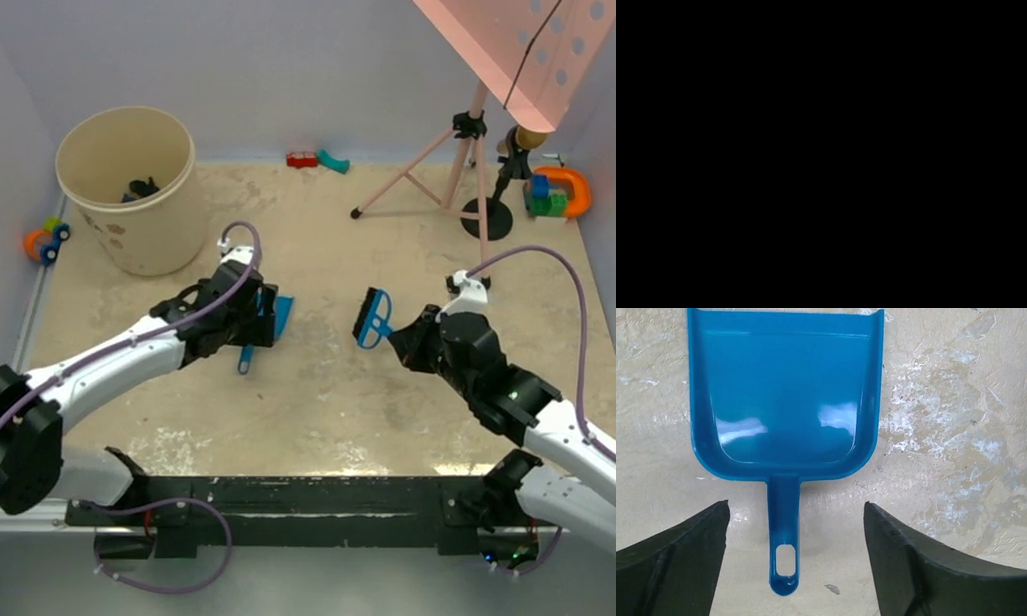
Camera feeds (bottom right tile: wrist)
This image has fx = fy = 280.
Is the glossy blue plastic dustpan at pixel 784,403 left or right of the gripper, and by how much, in cm?
Left by 1.0cm.
If the hand keeps moving straight where it points, how far until the fingertips are level with the glossy blue plastic dustpan at pixel 784,403?
A: 8.1cm B: 16.2cm
A
